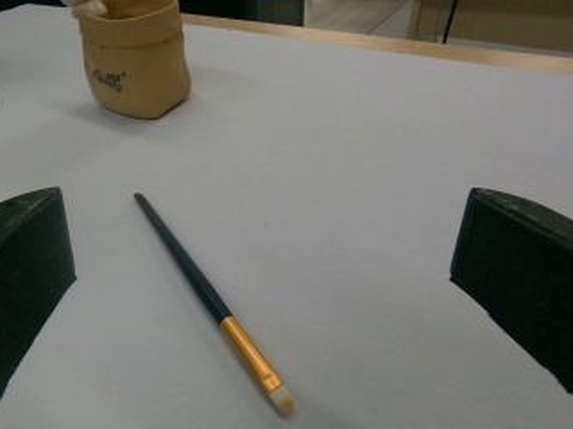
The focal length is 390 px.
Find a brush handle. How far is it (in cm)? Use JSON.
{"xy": [212, 299], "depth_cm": 17.1}
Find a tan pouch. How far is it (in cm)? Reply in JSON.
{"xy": [135, 59], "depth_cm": 27.9}
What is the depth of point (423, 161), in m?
0.24
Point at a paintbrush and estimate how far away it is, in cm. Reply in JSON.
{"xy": [251, 354], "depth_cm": 15.0}
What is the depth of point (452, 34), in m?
1.35
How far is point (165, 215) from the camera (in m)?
0.22
